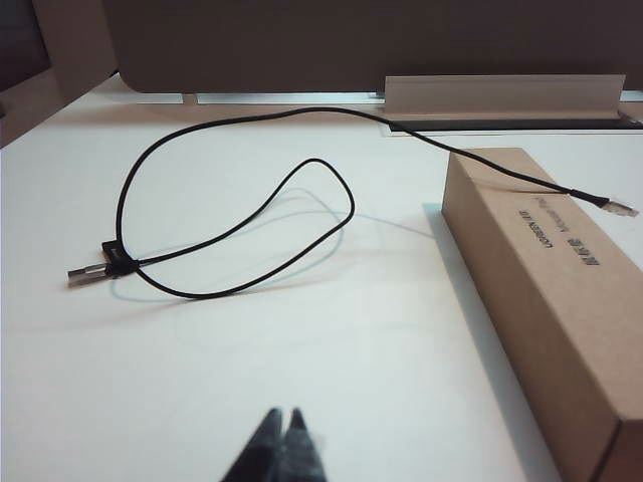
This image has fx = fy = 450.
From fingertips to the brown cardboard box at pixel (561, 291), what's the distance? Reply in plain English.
Looks like 7.9 inches.
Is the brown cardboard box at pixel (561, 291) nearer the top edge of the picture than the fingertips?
Yes.
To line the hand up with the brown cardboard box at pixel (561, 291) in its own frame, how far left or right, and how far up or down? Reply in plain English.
Move 5.2 inches to the right and 2.5 inches down.
